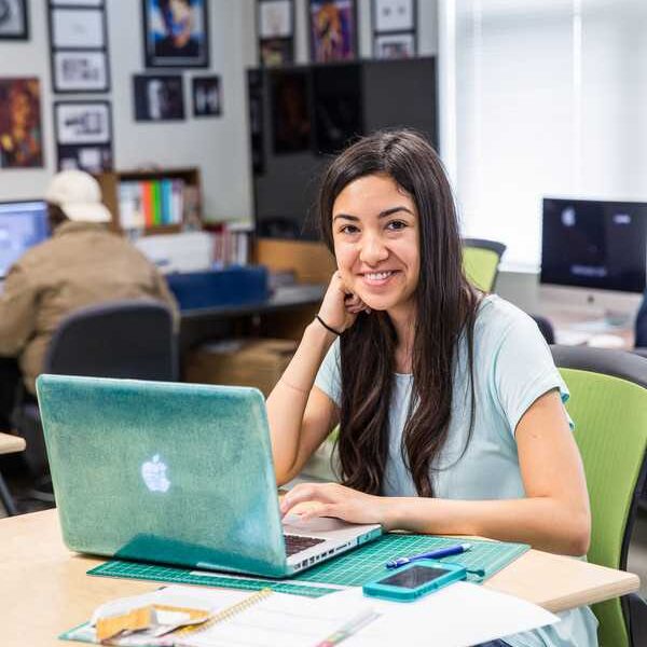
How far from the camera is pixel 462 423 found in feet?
6.42

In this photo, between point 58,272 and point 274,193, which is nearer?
point 58,272

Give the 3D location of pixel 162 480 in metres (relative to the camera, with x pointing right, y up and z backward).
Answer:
(-0.20, -0.20, -1.64)

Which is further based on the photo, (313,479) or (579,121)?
(579,121)

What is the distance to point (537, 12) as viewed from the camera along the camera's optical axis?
5.39m

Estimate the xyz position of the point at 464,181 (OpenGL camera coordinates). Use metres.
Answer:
(0.62, 0.63, -5.82)

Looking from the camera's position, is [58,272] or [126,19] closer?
[58,272]

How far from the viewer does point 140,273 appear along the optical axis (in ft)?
15.6

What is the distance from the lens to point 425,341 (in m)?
1.99

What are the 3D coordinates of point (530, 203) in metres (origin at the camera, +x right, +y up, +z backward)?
(0.87, 0.50, -5.54)

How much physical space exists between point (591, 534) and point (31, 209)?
12.2 ft

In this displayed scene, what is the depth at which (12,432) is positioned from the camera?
16.8 ft

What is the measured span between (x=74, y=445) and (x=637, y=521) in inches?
116

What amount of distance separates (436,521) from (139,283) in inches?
122

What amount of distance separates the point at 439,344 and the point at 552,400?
0.21 meters

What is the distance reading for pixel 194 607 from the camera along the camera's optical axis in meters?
1.48

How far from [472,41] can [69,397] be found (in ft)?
14.2

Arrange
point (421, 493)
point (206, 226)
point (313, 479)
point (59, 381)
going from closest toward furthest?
point (59, 381)
point (421, 493)
point (313, 479)
point (206, 226)

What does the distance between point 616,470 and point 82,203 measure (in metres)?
3.42

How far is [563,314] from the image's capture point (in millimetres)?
4805

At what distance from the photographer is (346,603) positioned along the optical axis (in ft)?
4.84

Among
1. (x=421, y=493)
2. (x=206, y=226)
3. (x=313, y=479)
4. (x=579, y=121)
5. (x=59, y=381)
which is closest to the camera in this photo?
(x=59, y=381)

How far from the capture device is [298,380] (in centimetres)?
211
